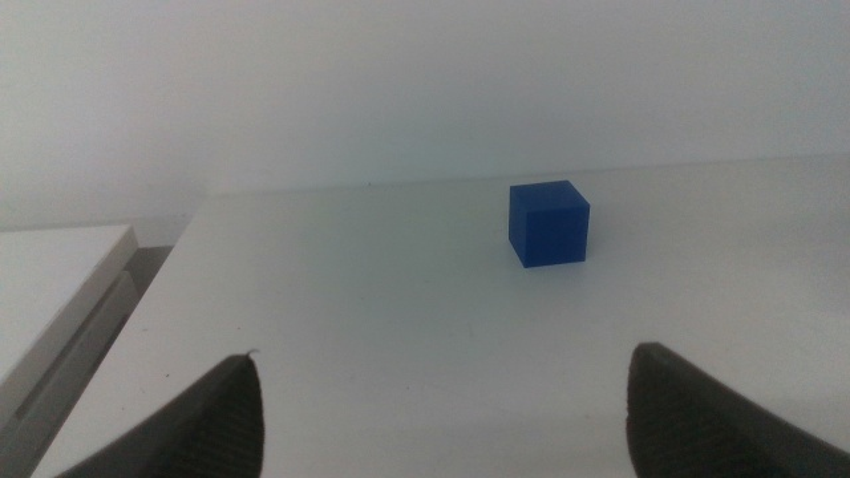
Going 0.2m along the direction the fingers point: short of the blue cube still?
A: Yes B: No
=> A
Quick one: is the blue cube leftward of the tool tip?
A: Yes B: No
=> B
